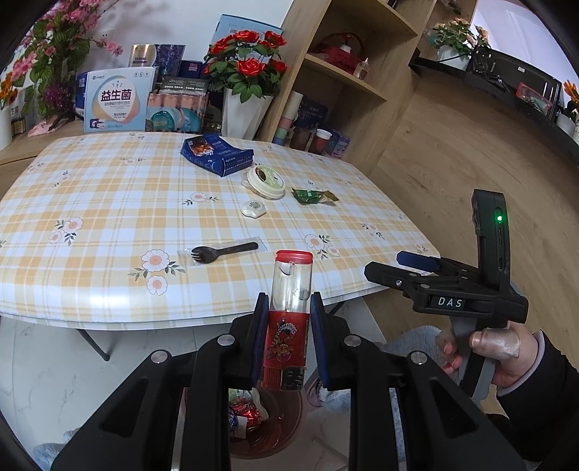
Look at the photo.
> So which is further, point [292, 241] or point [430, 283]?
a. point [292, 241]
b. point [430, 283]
a.
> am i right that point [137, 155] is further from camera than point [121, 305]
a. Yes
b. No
a.
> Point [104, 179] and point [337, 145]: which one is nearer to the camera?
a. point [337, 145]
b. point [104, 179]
b.
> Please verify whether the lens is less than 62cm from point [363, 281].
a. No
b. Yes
b.
